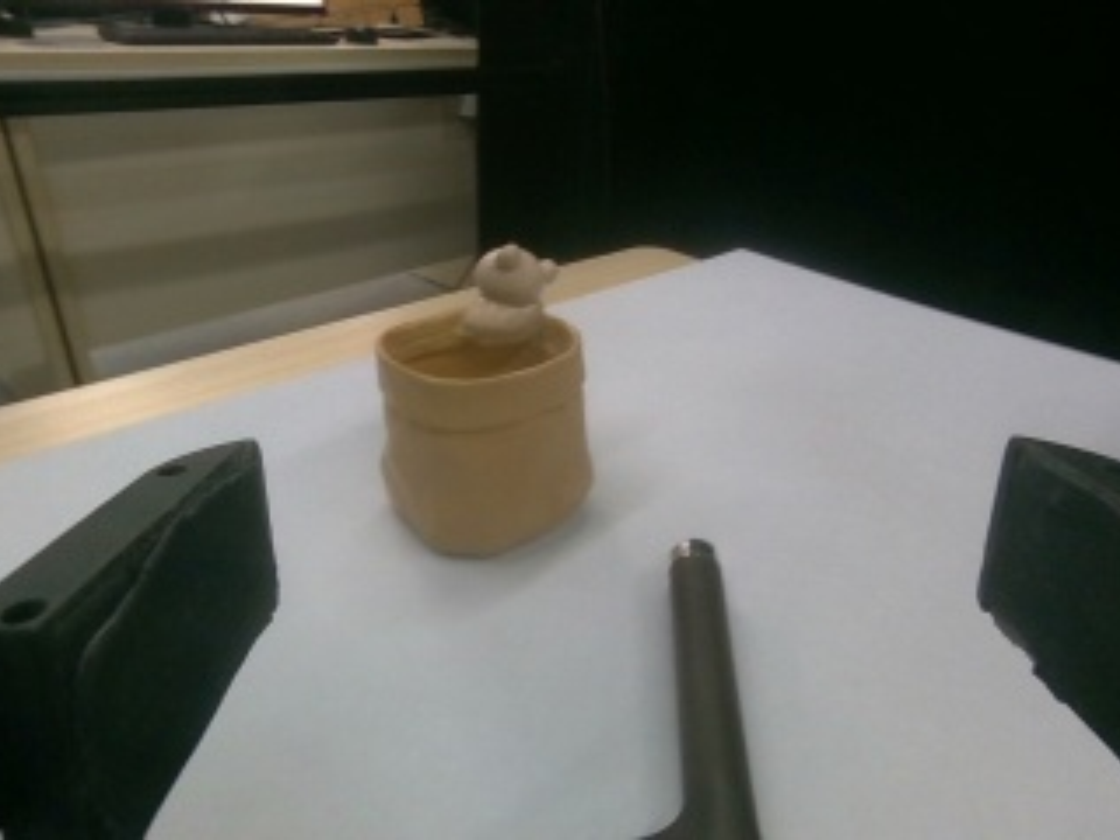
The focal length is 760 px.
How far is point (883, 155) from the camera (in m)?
1.067
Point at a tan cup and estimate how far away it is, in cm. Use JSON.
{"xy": [484, 404], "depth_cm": 25.6}
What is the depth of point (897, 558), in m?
0.307
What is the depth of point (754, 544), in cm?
30.9
